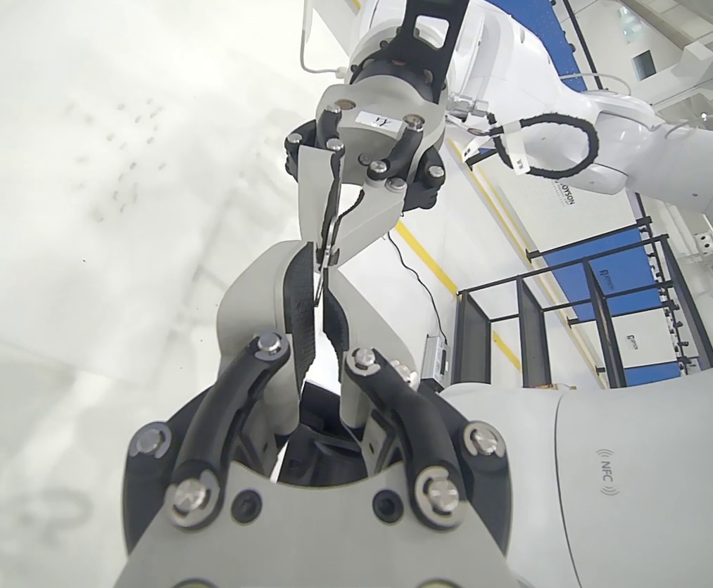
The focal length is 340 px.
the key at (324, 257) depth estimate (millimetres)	145
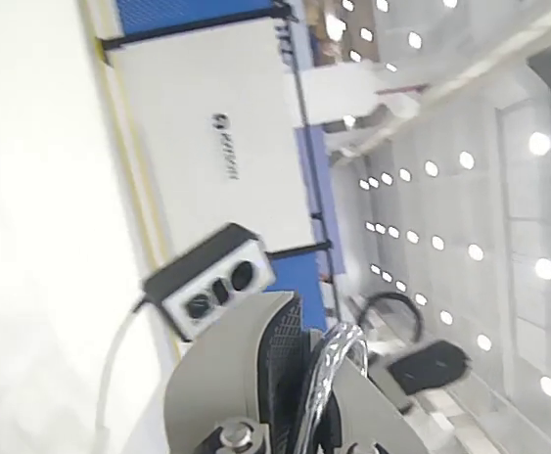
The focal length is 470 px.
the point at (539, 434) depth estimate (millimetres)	8705
